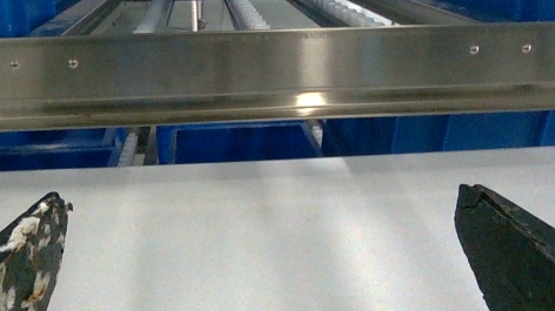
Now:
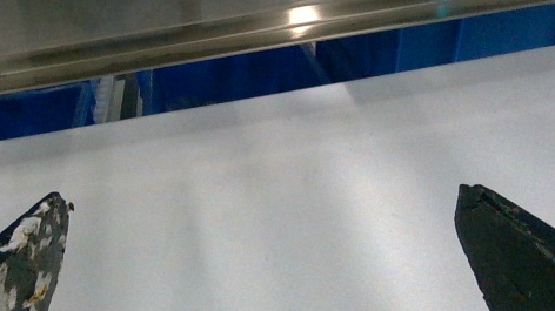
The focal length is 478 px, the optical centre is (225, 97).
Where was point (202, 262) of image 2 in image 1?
[226, 267]
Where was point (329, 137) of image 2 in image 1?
[328, 194]
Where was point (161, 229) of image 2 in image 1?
[195, 242]
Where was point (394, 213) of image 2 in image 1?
[372, 250]
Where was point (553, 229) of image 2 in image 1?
on the gripper
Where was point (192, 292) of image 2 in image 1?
[217, 286]
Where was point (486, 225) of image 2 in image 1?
on the gripper
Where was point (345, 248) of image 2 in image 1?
[333, 269]
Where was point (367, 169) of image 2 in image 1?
[355, 219]
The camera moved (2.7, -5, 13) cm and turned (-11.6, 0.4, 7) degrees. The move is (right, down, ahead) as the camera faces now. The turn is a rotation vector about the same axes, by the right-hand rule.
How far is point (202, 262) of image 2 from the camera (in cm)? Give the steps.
Match in image 1: (226, 267)
Lens distortion: small
Without the rotation = (226, 267) rotated by (11.6, -0.4, -7) degrees = (237, 163)
Parallax in y = 163 - 262 = -99 px
Pixels from centre = 163 - 97 = 66 px
Depth = (focal length × move down - pixels from centre × move ahead) / parallax = (478 × (-5) - 66 × 13) / (-99) = (-2390 - 858) / (-99) = -3248 / (-99) = 32.8 cm
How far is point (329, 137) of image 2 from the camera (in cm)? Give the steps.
Match in image 1: (328, 194)
Lens distortion: small
Without the rotation = (328, 194) rotated by (11.6, -0.4, -7) degrees = (328, 83)
Parallax in y = 83 - 137 = -54 px
Pixels from centre = 83 - 97 = -14 px
Depth = (focal length × move down - pixels from centre × move ahead) / parallax = (478 × (-5) - (-14) × 13) / (-54) = (-2390 - (-182)) / (-54) = -2208 / (-54) = 40.9 cm
